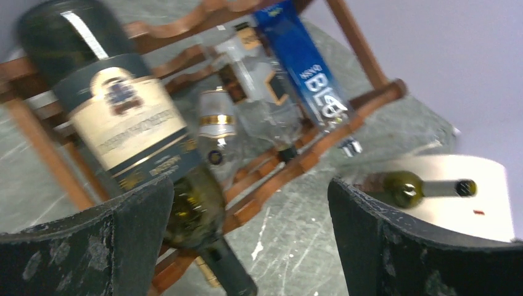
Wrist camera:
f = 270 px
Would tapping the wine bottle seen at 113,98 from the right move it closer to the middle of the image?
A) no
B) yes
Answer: A) no
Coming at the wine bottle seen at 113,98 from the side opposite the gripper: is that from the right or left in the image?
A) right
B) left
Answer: B) left
